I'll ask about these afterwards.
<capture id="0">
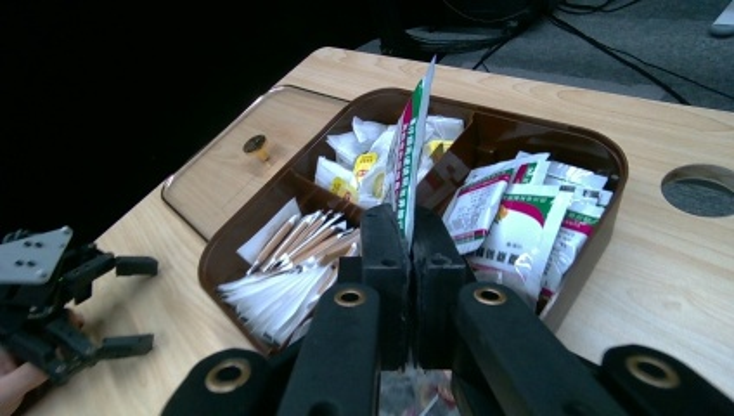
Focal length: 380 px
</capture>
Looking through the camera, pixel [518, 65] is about one hundred forty-nine centimetres away.
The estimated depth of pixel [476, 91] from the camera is forty-two centimetres.
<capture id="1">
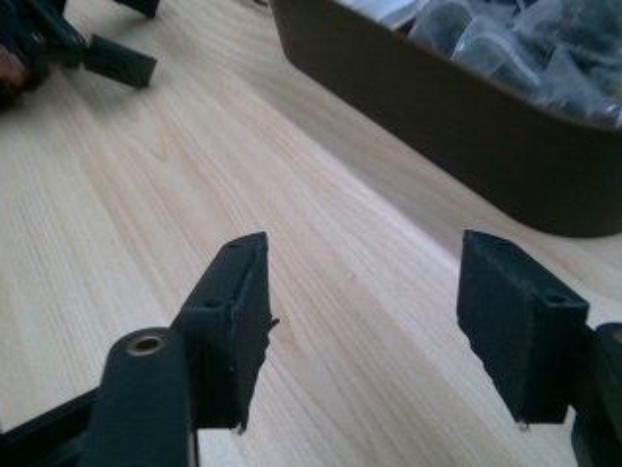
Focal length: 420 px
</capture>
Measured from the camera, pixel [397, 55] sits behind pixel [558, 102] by three centimetres.
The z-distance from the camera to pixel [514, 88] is fifteen centimetres.
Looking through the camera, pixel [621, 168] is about fourteen centimetres away.
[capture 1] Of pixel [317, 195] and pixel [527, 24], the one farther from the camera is pixel [317, 195].
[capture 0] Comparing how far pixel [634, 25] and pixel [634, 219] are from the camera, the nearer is pixel [634, 219].
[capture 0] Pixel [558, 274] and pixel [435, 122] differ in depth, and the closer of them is pixel [558, 274].
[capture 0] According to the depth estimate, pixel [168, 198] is fifty-one centimetres from the camera.
